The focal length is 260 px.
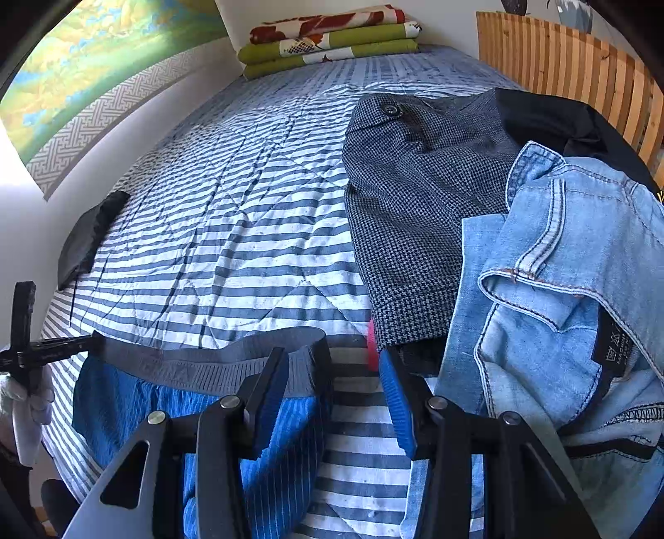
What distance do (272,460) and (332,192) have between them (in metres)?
0.26

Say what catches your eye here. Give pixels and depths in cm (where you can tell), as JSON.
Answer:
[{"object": "grey houndstooth garment", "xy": [415, 207], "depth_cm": 19.7}, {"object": "black garment", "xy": [540, 120]}, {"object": "pink strip", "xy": [372, 348]}, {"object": "shorts", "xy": [142, 413]}, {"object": "wooden slatted rail", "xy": [560, 75]}, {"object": "dark grey waistband", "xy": [187, 365], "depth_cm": 19.6}]

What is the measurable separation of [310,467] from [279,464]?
0.065 feet

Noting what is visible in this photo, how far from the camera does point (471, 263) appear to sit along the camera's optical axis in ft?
0.39

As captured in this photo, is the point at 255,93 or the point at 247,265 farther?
the point at 255,93

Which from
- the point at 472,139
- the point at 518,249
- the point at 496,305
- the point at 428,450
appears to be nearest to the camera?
the point at 428,450

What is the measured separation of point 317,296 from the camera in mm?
207

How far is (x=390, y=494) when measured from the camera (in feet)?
0.40

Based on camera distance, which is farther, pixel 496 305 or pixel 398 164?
pixel 398 164

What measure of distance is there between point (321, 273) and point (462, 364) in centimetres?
13.6

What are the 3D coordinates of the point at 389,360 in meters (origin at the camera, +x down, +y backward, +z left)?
(0.032, -0.105, -0.024)

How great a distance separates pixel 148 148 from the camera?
28.22 inches

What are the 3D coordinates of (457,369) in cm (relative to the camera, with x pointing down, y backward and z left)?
(4.1, -11.2, -6.2)

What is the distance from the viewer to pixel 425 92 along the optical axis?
38.9 cm

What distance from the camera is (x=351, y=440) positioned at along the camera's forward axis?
14.6cm

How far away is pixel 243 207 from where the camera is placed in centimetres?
29.0

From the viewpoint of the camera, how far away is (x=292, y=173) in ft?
0.99

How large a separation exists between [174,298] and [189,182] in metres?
0.26
